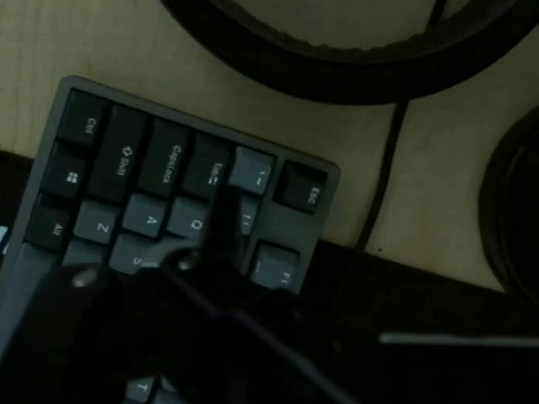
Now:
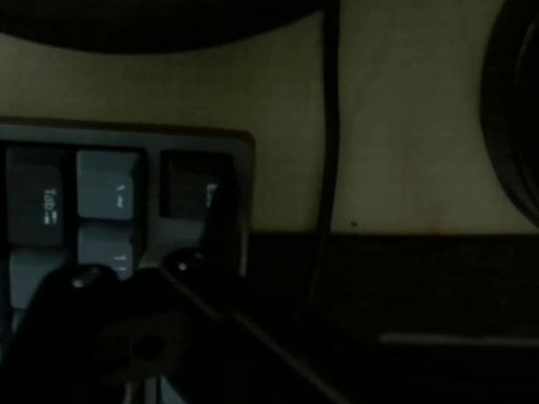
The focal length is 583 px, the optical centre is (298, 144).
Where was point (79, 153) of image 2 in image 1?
[238, 147]
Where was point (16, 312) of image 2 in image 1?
[168, 236]
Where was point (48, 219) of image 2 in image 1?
[211, 181]
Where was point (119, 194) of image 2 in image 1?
[260, 176]
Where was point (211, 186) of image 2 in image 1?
[315, 189]
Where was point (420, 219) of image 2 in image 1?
[424, 258]
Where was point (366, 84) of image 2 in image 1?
[411, 157]
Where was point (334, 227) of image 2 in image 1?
[367, 248]
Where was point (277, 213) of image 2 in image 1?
[332, 227]
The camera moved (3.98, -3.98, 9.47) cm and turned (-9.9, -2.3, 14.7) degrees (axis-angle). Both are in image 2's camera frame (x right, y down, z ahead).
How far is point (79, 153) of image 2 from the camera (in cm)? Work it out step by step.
In image 1: (238, 147)
Lens distortion: small
With the camera's turn undone = (238, 147) rotated by (9.9, 2.3, -14.7) degrees = (251, 59)
Shift in x = 251 - 79 = 172 px
Pixels from centre = 251 - 298 = -47 px
Depth = (focal length × move right - pixels from centre × move ahead) / shift = (583 × 3.98 - (-47) × 9.47) / 172 = (2320.34 - (-445.09)) / 172 = 2765.43 / 172 = 16.1 cm
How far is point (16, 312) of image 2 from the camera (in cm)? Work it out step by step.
In image 1: (168, 236)
Lens distortion: small
With the camera's turn undone = (168, 236) rotated by (9.9, 2.3, -14.7) degrees = (208, 161)
Shift in x = 208 - 16 = 192 px
Pixels from centre = 208 - 298 = -90 px
Depth = (focal length × move right - pixels from centre × move ahead) / shift = (583 × 3.98 - (-90) × 9.47) / 192 = (2320.34 - (-852.3)) / 192 = 3172.64 / 192 = 16.5 cm
